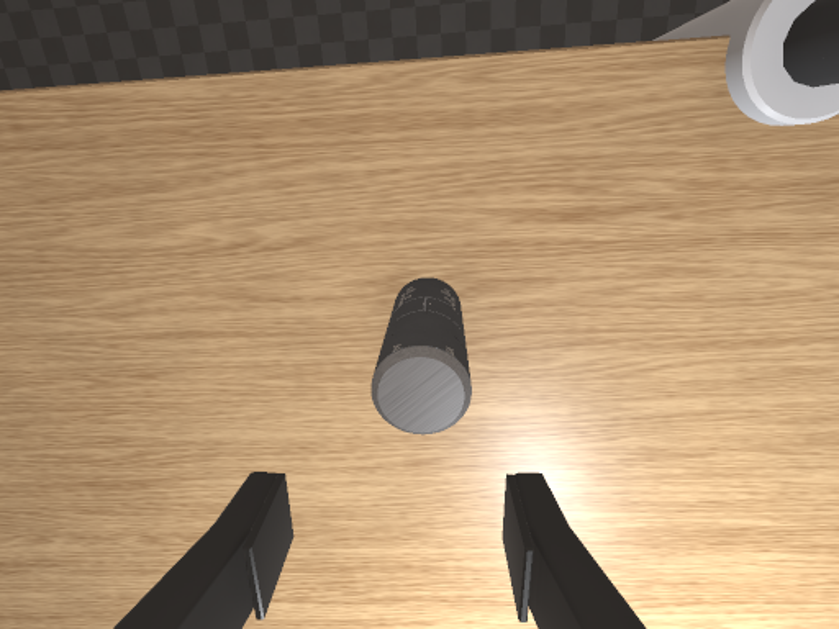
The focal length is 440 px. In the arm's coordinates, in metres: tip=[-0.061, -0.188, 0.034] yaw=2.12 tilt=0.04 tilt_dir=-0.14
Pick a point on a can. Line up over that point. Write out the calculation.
Can: pixel (423, 361)
Spot straight below the gripper: (414, 360)
Gap right in the image: about 0.004 m
Gap up in the image: about 0.000 m
Image right, in the arm's axes = (cos(yaw), sin(yaw)) = (cos(2.12), sin(2.12)) = (-0.522, 0.853)
Image up, in the arm's axes = (-sin(yaw), cos(yaw)) = (-0.853, -0.522)
Move = gap right * image right + gap up * image up = 0.004 * (-0.522, 0.853) + 0.000 * (-0.853, -0.522) = (-0.002, 0.003) m
New position = tip + move = (-0.061, -0.188) + (-0.002, 0.003) = (-0.063, -0.185) m
Length of the move = sqrt((-0.002)^2 + 0.003^2) = 0.004 m
Lined up before moving (within 0.02 m)? 0.004 < 0.02, so yes
